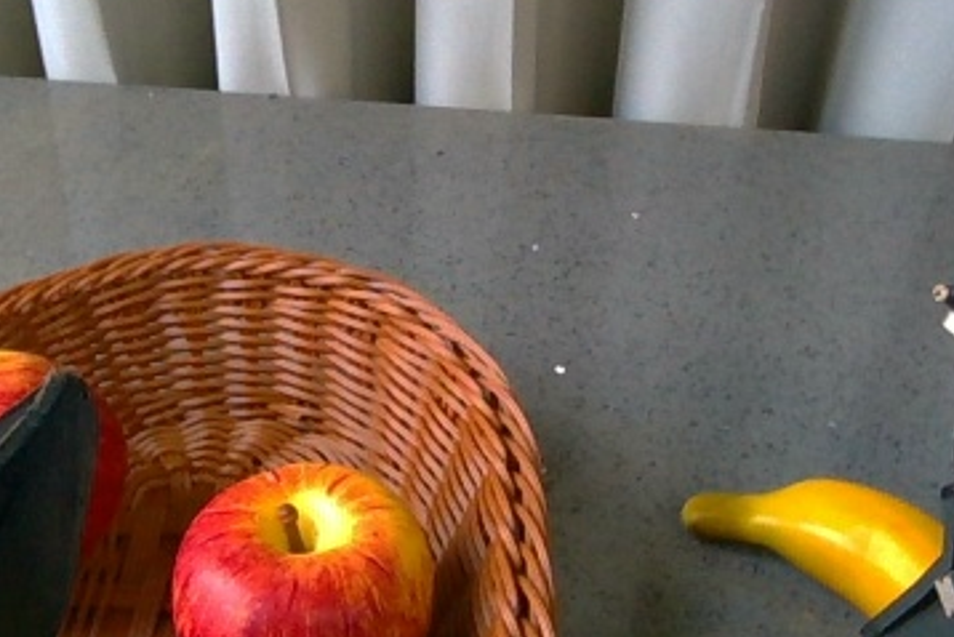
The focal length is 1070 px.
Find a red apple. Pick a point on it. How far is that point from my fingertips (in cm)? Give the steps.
Where the fingertips would meet: at (512, 409), depth ~ 10.2 cm
Red apple: at (305, 561), depth ~ 28.3 cm
Forward = object depth - fingertip depth = 28.3 - 10.2 = 18.1 cm
Right of the fingertips ~ -3.9 cm
Down from the fingertips ~ 7.9 cm
Total distance = sqrt(forward**2 + right**2 + down**2) = sqrt(18.1**2 + (-3.9)**2 + 7.9**2) = 20.1 cm
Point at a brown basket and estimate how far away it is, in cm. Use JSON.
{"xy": [241, 358], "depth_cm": 43.0}
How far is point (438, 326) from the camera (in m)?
0.383
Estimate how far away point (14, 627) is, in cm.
8.4
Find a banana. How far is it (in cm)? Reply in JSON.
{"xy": [856, 539], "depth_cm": 36.4}
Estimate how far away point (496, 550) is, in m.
0.302
